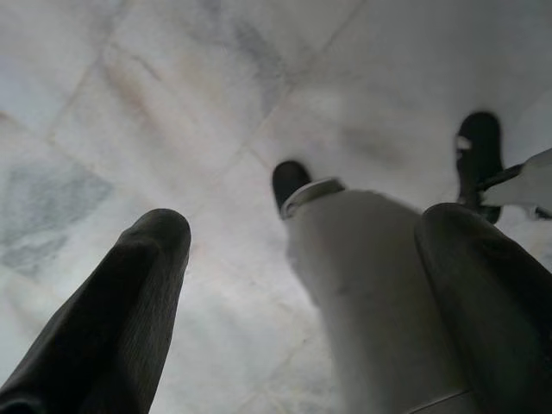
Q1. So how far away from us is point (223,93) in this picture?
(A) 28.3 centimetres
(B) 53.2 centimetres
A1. B

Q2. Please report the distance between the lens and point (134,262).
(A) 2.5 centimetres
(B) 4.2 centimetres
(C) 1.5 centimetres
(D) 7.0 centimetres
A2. D

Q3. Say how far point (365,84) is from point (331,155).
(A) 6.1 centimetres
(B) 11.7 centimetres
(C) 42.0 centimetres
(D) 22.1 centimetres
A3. B

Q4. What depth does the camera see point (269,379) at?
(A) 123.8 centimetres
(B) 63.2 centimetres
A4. B

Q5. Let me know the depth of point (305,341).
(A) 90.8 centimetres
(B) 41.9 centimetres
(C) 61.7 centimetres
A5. C

